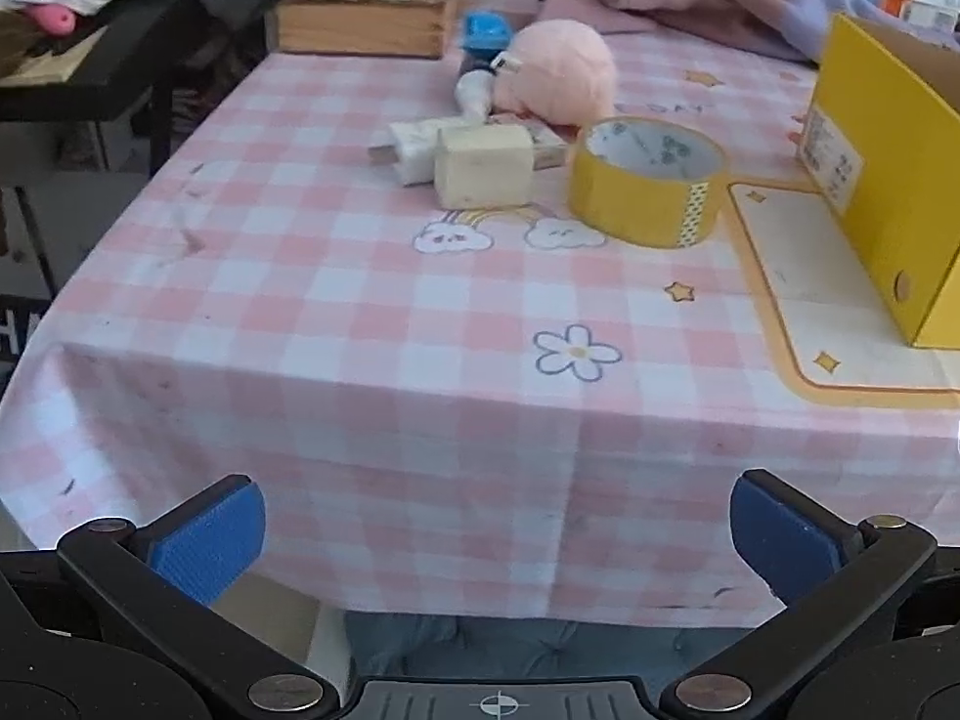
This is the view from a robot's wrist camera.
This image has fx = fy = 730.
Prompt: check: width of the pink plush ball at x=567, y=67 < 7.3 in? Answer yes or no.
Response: yes

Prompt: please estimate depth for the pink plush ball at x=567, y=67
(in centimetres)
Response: Its depth is about 45.6 cm.

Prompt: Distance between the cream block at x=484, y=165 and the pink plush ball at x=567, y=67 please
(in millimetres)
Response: About 106 mm apart.

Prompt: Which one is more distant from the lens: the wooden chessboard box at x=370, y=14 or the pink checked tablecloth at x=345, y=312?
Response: It's the wooden chessboard box.

